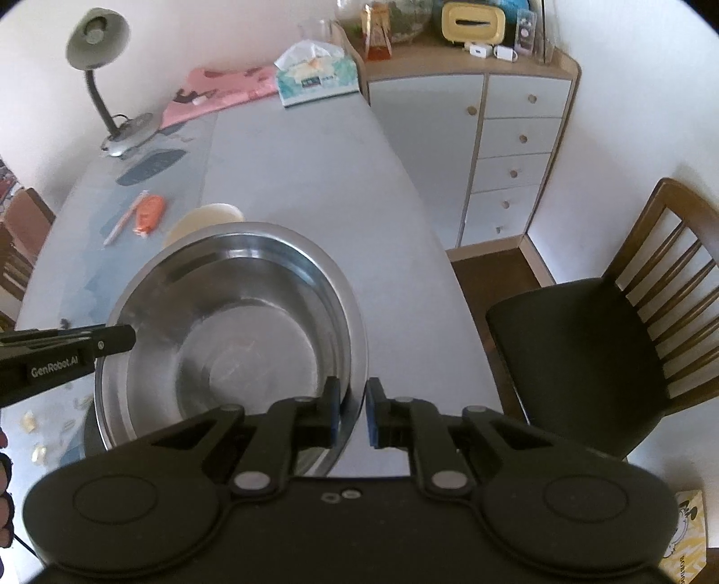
Order the spot at pixel (207, 199) and the spot at pixel (190, 158) by distance to the camera: which is closest?
Answer:
The spot at pixel (207, 199) is closer.
Order the spot at pixel (129, 198) and the spot at pixel (198, 53) by distance to the camera: which is closest?
Answer:
The spot at pixel (129, 198) is closer.
Order the spot at pixel (453, 329) and the spot at pixel (608, 413) by distance to the camera: which is closest?
Answer:
The spot at pixel (453, 329) is closer.
what is distance of the spot at pixel (134, 463) to the camera
[cm]
Answer:
About 5.2 cm.
How far is the spot at pixel (134, 463) to the spot at pixel (207, 199)? [cm]
Answer:
Best guess: 50.5 cm.
For the log: distance between the spot at pixel (190, 158) and the spot at pixel (608, 413)? [cm]
Answer:
roughly 98.8 cm
